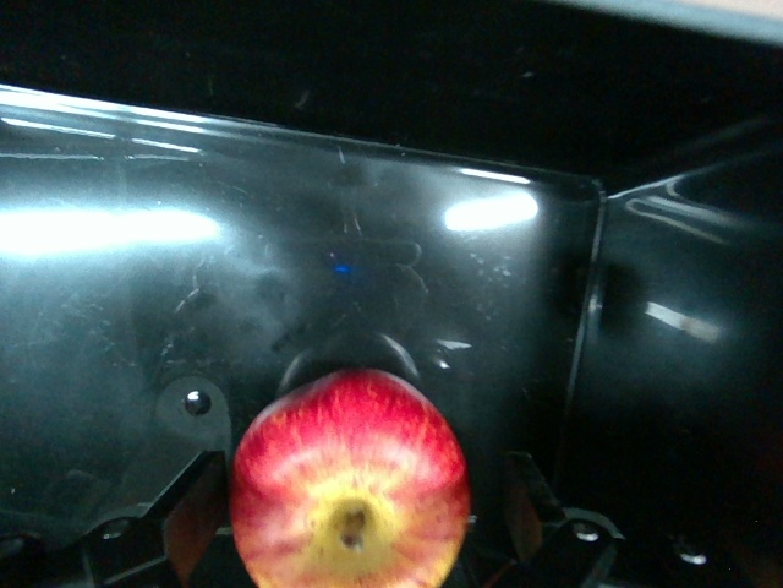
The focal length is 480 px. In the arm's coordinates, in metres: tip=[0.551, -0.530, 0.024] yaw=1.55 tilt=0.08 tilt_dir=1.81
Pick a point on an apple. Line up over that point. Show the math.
Apple: at (351, 484)
Where the gripper would land: (365, 478)
Error right in the image ≈ -0.003 m
Error up in the image ≈ 0.015 m
Image right, in the arm's axes = (cos(yaw), sin(yaw)) = (cos(1.55), sin(1.55)) = (0.021, 1.000)
Image up, in the arm's axes = (-sin(yaw), cos(yaw)) = (-1.000, 0.021)
Move = error right × image right + error up × image up = -0.003 × (0.021, 1.000) + 0.015 × (-1.000, 0.021) = (-0.015, -0.003) m
Target = tip + move = (0.551, -0.530) + (-0.015, -0.003) = (0.536, -0.533) m
Length of the move = √((-0.015)² + (-0.003)²) = 0.015 m
Already lined up (within 0.02 m)? 0.015 < 0.02, so yes
